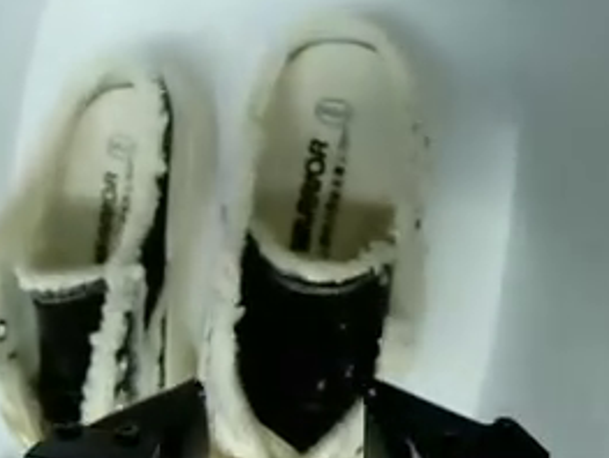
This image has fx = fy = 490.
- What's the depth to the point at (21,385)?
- 18.4 cm
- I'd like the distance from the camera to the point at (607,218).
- 13.6 cm
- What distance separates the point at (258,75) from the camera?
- 24.8 cm
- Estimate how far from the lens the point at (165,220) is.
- 20.8 cm
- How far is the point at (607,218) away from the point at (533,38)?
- 13.3 cm
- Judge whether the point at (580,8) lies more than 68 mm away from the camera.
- yes
